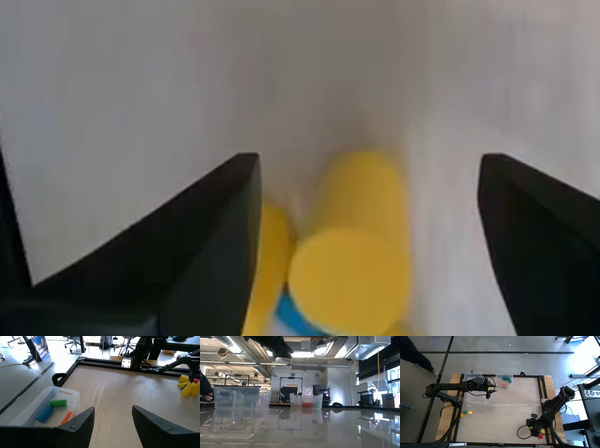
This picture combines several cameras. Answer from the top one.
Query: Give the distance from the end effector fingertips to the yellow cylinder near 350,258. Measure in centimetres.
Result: Estimated at 4.9 centimetres.
